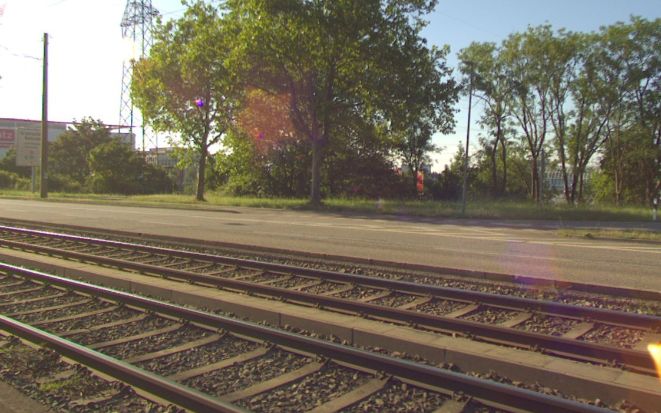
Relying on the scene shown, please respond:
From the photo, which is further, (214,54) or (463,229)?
(214,54)

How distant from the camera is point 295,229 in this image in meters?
18.4

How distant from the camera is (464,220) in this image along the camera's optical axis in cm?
2462

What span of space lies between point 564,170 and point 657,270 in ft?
148

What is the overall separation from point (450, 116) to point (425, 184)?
67.4ft

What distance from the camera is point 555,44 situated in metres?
44.5

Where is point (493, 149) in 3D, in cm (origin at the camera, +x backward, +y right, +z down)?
(-4866, 1346, -463)

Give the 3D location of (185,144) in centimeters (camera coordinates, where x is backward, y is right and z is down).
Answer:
(-3468, -866, -363)

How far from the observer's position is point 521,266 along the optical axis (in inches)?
407

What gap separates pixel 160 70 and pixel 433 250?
74.9ft

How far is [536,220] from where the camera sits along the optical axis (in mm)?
24412

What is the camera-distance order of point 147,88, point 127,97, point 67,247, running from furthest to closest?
point 127,97
point 147,88
point 67,247

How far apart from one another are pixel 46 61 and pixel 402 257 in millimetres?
39757

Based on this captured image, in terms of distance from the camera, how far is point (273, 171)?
4569cm

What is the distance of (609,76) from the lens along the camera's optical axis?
149ft

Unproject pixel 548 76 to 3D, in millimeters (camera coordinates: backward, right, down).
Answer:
(-46758, 17444, -10147)

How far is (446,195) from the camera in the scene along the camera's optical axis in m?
47.4

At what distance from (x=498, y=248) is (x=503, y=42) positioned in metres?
37.5

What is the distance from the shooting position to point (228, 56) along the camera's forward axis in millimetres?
28581

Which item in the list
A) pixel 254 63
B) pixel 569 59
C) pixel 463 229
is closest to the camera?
pixel 463 229

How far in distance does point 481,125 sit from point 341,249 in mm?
38603

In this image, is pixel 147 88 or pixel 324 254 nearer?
pixel 324 254

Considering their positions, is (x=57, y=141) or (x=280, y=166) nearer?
(x=280, y=166)
